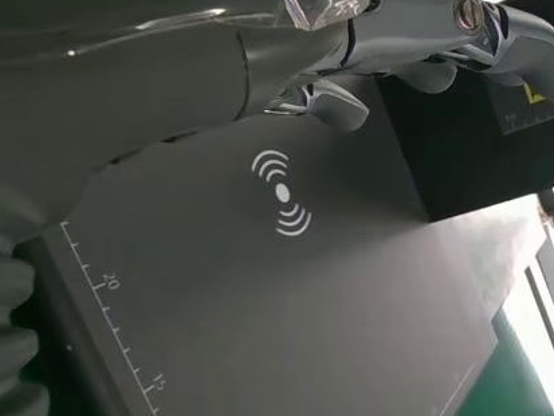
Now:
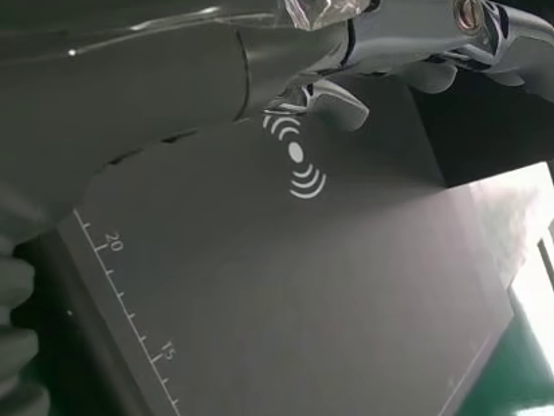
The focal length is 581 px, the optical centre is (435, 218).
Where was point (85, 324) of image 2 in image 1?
[83, 357]
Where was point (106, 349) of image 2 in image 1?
[102, 381]
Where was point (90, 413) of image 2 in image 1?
out of view
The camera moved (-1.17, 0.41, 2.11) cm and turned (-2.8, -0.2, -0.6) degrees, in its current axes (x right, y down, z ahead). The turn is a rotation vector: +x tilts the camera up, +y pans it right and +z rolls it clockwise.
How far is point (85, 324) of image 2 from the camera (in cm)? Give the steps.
In image 1: (83, 357)
Lens distortion: small
Without the rotation = (83, 357) rotated by (2.8, 0.2, 0.6) degrees = (88, 323)
Parallax in x = 88 - 85 = 3 px, too small to triangulate
Depth ≈ 20.7 cm
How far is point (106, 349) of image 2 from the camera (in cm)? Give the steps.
In image 1: (102, 381)
Lens distortion: small
Without the rotation = (102, 381) rotated by (2.8, 0.2, 0.6) degrees = (107, 347)
Parallax in y = 347 - 349 = -2 px, too small to triangulate
Depth ≈ 21.1 cm
